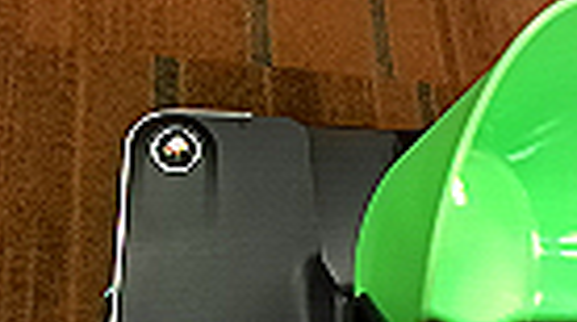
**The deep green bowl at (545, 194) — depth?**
about 0.171 m

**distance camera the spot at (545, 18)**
about 0.118 m

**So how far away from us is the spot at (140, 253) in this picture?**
about 0.429 m

